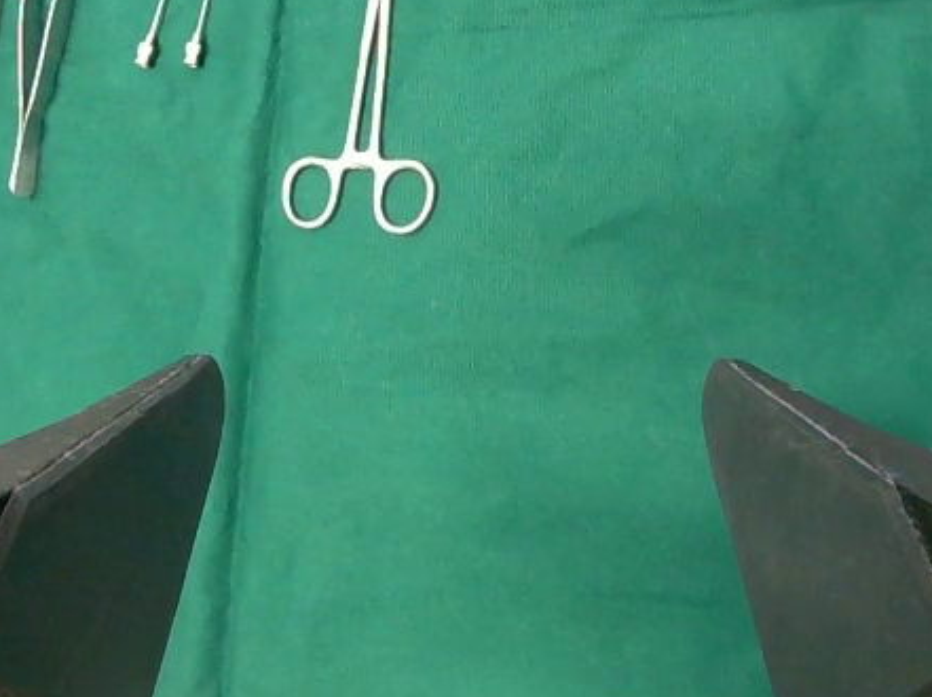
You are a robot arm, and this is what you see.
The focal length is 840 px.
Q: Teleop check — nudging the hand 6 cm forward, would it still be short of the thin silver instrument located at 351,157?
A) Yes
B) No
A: A
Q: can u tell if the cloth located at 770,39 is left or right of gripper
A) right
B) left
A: A
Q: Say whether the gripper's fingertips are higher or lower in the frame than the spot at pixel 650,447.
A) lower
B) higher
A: B
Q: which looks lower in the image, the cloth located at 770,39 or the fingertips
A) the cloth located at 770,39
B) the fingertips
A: B
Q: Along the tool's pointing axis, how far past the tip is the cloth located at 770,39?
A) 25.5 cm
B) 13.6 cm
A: B
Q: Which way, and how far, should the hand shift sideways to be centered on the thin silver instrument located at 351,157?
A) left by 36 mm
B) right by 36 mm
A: A
